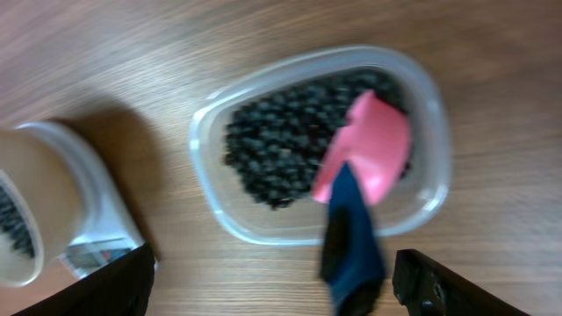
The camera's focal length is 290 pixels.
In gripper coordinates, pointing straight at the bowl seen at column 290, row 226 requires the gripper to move down.
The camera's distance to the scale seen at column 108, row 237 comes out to 14 inches.
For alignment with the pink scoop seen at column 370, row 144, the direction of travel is right.
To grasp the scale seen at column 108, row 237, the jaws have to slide left.
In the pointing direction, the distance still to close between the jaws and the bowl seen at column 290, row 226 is 6 inches.
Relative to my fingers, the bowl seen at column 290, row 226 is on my right.
